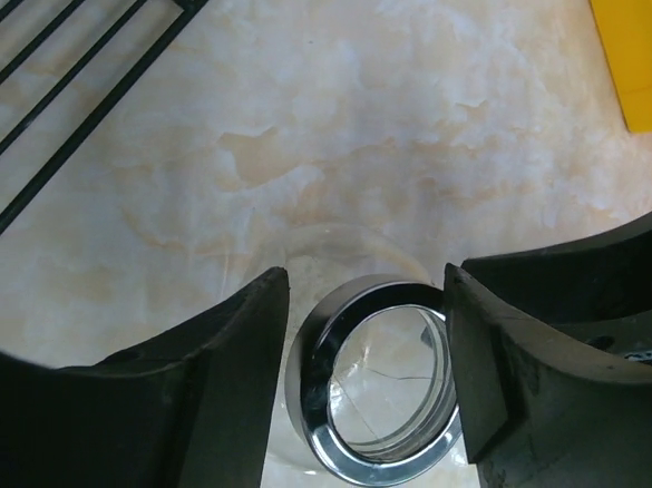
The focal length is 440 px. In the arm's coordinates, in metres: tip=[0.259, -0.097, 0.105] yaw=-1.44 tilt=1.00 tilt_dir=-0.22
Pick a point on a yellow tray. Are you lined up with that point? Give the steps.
Yellow tray: pixel (650, 41)
Where the gripper would land if lowered vertically: (365, 277)
Gap right in the image ≈ 0.253 m
Gap up in the image ≈ 0.153 m
Image right, in the arm's axes = (cos(yaw), sin(yaw)) = (cos(-1.44), sin(-1.44)) = (0.130, -0.991)
Image up, in the arm's axes = (-sin(yaw), cos(yaw)) = (0.991, 0.130)
Move = gap right × image right + gap up × image up = 0.253 × (0.130, -0.991) + 0.153 × (0.991, 0.130) = (0.185, -0.231) m
Target = tip + move = (0.259, -0.097) + (0.185, -0.231) = (0.444, -0.328) m
Distance to move = √(0.185² + (-0.231)²) = 0.296 m
Lined up (within 0.02 m)? 0.296 ≥ 0.02, so no
